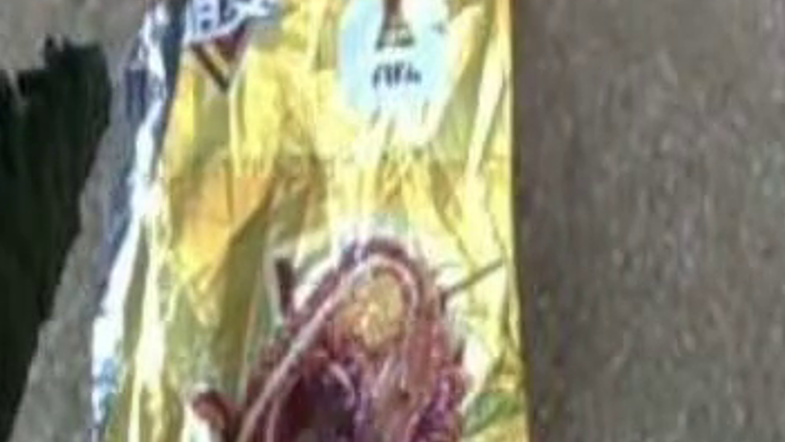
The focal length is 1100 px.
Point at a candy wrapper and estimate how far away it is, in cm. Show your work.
Pixel: (308, 326)
Edges: (107, 287), (515, 274)
Span in pixels = sqrt((515 - 107)^2 + (287 - 274)^2) = 408 px
True span ≈ 6.5 cm
Depth = focal length * true span / span in pixels = 1100 * 6.5 / 408 = 17.5 cm
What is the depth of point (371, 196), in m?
0.176
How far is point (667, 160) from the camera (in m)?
0.209
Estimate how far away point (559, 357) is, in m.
0.199
